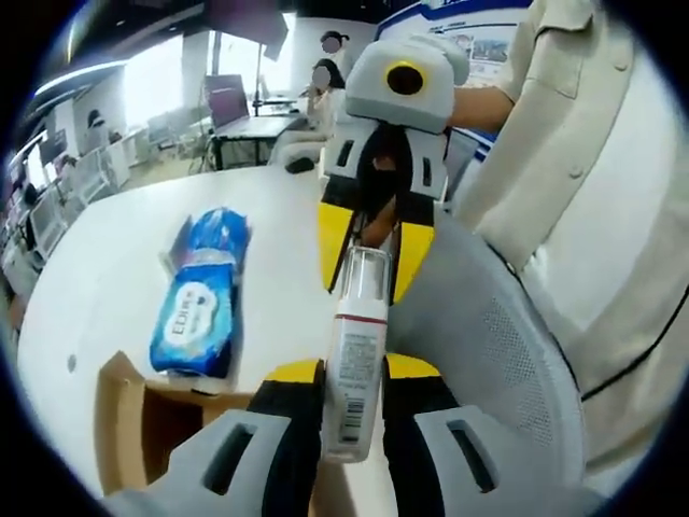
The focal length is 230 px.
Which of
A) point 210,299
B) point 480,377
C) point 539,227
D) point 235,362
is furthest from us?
point 210,299

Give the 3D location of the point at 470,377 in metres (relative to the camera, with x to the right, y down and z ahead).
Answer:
(0.141, 0.144, 0.217)

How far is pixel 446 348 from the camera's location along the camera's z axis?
0.258 metres

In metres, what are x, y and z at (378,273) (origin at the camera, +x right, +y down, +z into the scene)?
(0.014, 0.009, 0.126)

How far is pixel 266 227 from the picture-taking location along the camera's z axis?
1.469ft

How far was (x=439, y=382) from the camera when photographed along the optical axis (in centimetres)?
7.4

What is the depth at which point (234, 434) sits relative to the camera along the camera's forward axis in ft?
0.147

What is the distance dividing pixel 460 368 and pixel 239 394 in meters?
0.244

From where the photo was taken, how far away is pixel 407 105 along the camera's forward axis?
0.413 feet

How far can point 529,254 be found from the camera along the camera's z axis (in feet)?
0.573

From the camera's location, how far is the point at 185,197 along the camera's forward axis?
1.681 feet

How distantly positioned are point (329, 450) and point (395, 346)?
0.251m

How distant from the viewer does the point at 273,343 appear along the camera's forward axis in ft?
0.899

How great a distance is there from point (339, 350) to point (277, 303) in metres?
0.242

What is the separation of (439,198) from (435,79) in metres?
0.082

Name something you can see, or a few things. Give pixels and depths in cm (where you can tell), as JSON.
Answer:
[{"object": "white table", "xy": [108, 269]}, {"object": "white plastic bottle", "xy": [355, 361], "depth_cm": 10.1}]

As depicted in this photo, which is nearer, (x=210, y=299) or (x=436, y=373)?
(x=436, y=373)

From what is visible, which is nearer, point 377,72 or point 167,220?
point 377,72
